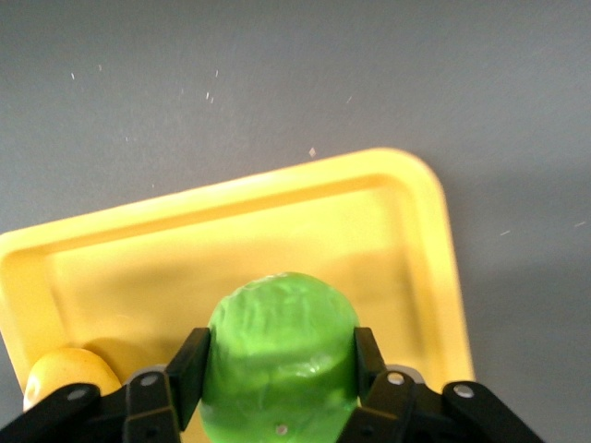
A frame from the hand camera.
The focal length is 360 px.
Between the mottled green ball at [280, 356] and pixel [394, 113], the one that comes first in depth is the mottled green ball at [280, 356].
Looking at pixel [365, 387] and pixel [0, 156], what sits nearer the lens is pixel [365, 387].
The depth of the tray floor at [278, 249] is 244 mm.
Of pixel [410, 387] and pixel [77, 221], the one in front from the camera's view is pixel [410, 387].
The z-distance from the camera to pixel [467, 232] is 226 mm.
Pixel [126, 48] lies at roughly 240 mm from the camera.
